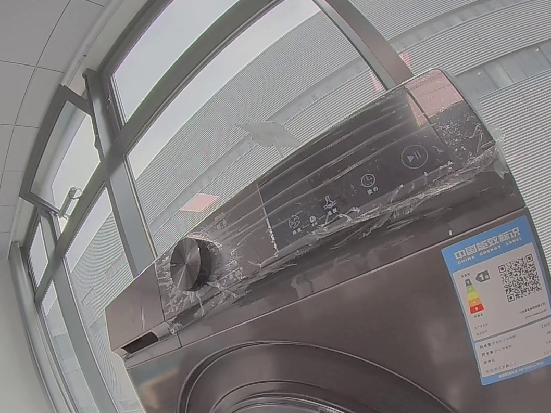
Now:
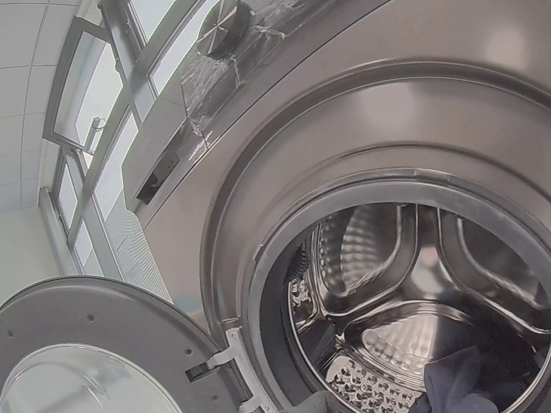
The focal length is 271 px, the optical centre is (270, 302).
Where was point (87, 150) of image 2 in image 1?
[61, 214]
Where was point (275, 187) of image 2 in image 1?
[231, 384]
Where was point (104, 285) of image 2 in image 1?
out of view
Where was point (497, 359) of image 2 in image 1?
out of view
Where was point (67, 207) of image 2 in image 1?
[37, 265]
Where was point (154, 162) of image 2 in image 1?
[138, 334]
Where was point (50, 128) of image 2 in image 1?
[27, 187]
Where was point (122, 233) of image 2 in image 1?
[91, 301]
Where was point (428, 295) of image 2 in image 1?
hidden
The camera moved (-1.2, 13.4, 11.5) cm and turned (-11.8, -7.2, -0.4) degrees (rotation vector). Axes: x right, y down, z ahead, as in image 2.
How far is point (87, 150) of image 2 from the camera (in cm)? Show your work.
Match in image 1: (61, 214)
Lens distortion: too large to triangulate
Depth by eye ≈ 195.3 cm
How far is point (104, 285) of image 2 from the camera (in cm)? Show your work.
Match in image 1: out of view, so can't triangulate
Depth by eye ≈ 30.1 cm
